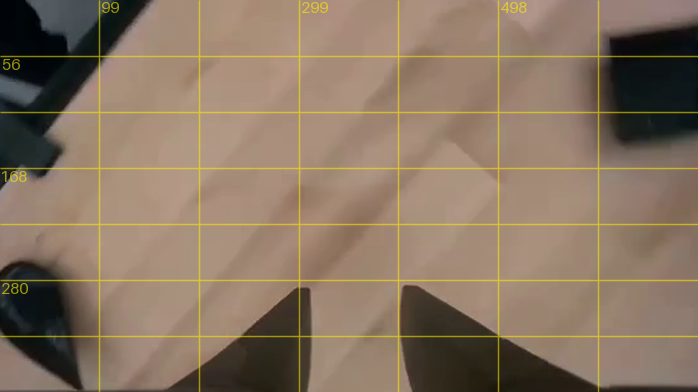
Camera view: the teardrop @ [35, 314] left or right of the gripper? Left.
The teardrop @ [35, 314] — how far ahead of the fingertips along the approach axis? 5.0 in.
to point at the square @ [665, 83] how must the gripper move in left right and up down 7.3 in right, 2.1 in up.
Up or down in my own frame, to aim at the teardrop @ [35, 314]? Down.
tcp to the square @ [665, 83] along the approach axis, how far 6.0 in.
